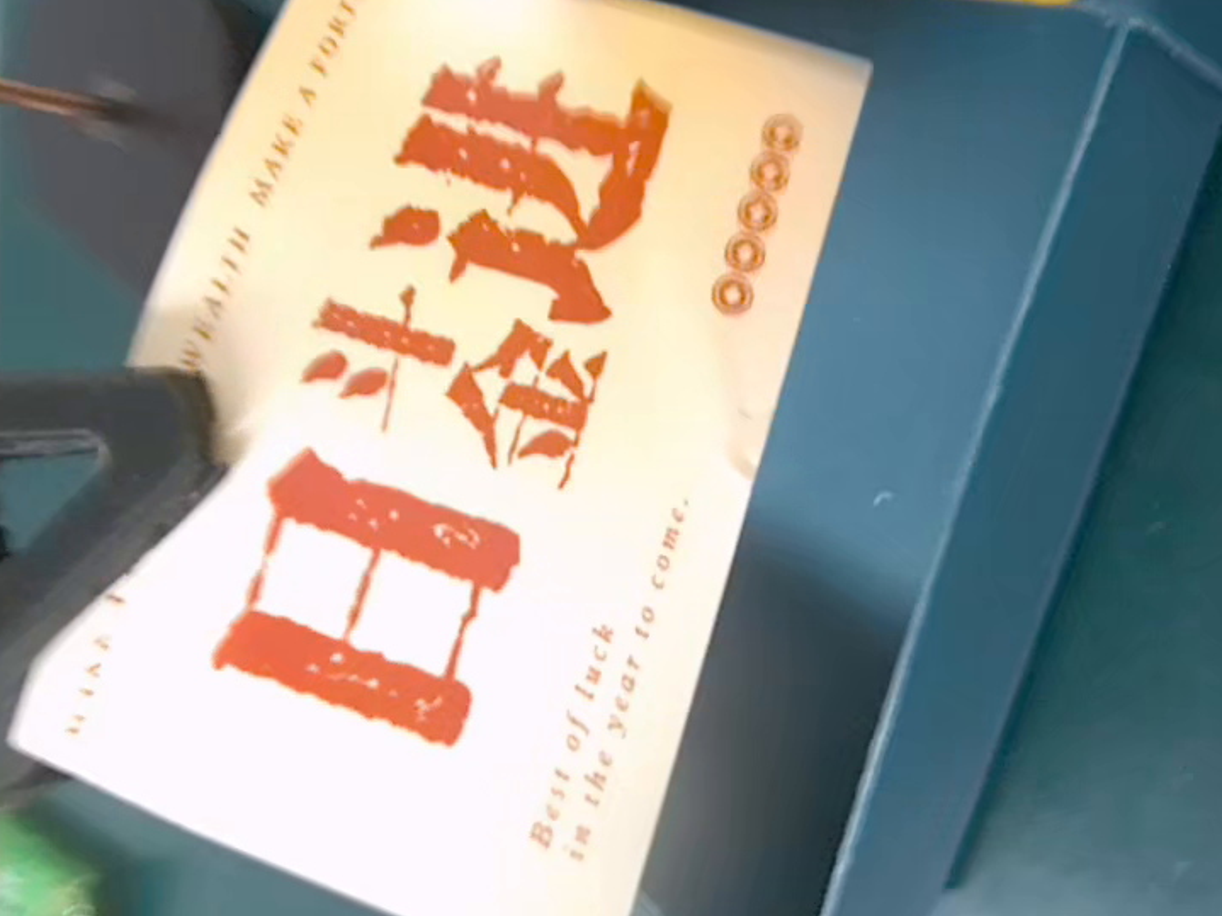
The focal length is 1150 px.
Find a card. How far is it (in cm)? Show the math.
Position in the image: (493, 252)
Endpoints: (134, 347), (738, 529)
Span in pixels = √((738 - 134)² + (529 - 347)²) = 631 px
Actual span ≈ 9.6 cm
Depth = focal length × actual span / span in pixels = 1150 × 9.6 / 631 = 17.5 cm
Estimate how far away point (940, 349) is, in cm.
26.4
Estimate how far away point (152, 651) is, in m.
0.168
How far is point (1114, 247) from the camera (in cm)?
19.4
